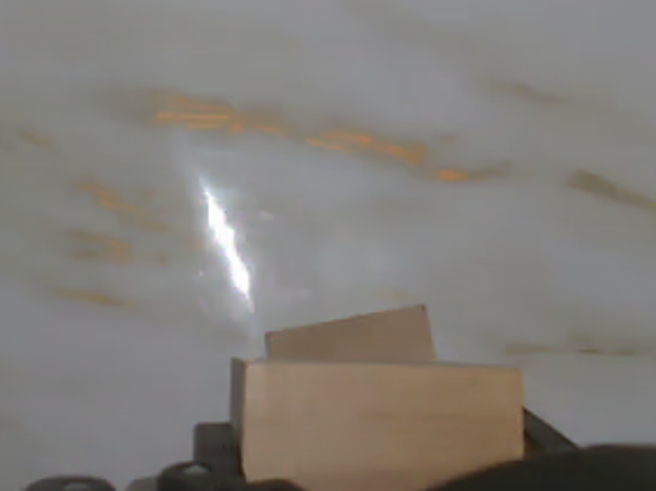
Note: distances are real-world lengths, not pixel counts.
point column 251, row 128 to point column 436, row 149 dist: 7 cm
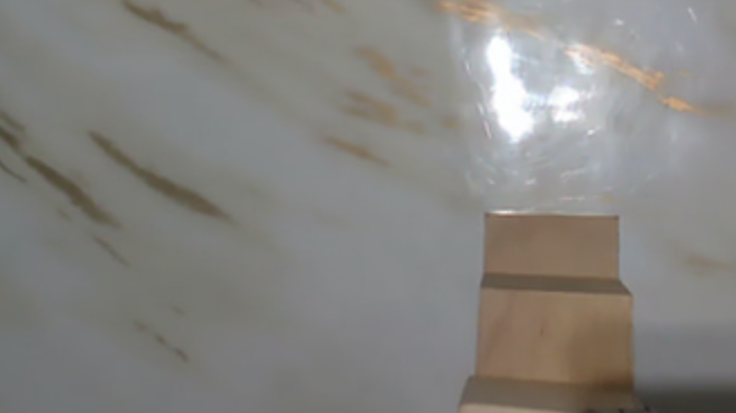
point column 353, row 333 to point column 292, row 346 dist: 3 cm
